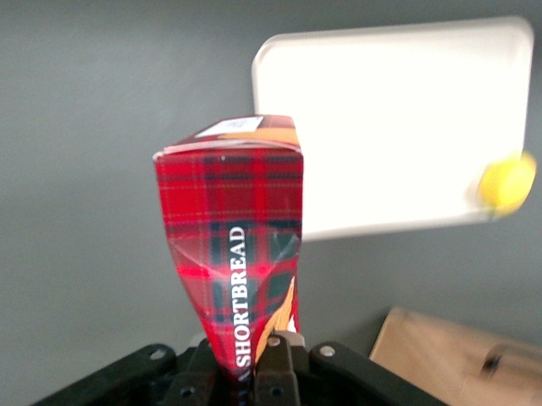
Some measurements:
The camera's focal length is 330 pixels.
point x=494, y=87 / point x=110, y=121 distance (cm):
53
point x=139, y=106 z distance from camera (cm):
42
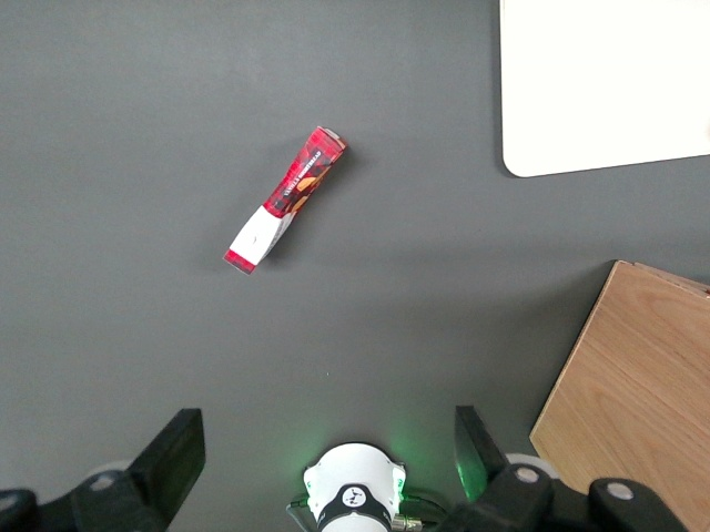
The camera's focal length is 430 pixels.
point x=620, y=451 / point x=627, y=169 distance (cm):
41
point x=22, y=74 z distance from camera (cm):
58
